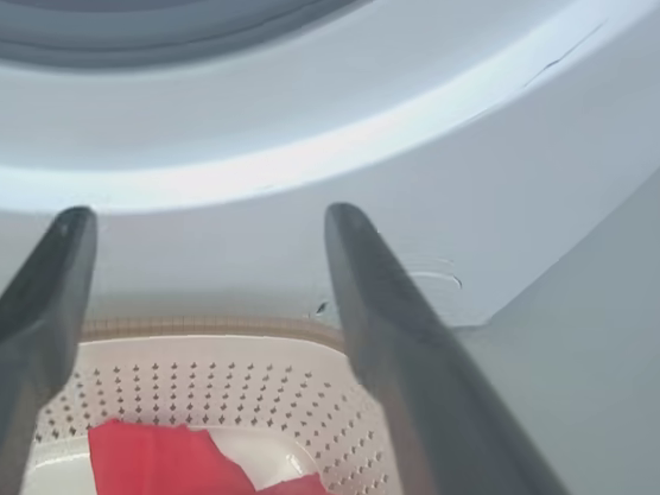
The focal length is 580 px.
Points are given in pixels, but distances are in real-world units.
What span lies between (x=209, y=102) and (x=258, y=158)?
0.043m

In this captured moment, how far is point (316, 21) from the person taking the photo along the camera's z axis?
0.235 m

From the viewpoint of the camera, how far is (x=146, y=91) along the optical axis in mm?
247

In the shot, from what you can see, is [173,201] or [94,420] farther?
[94,420]

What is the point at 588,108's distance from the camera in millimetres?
288

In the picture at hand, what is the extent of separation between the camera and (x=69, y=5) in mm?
210

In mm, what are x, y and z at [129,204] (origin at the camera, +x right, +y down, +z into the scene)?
(-102, -21, 287)

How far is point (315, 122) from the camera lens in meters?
0.285

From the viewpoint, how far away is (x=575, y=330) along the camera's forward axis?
59.8 centimetres

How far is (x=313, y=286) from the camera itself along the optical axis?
40.3cm

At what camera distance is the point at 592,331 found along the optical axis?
0.601m

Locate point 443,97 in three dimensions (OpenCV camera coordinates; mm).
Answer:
(52, -70, 279)

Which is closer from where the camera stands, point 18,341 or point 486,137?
point 18,341

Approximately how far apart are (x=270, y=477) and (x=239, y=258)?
0.637ft

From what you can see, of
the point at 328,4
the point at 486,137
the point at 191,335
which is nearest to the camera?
the point at 328,4

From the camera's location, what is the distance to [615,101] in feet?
0.945

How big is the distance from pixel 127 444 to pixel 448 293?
256mm

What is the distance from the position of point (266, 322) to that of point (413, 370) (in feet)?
0.950

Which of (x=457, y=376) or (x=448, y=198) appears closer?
(x=457, y=376)

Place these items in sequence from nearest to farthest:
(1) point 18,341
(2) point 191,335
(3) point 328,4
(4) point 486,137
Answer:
(1) point 18,341, (3) point 328,4, (4) point 486,137, (2) point 191,335

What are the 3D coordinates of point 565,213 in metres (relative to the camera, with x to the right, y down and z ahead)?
(0.139, -0.022, 0.379)

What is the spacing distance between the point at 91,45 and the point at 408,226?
0.206 metres

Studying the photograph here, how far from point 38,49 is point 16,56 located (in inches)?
0.41
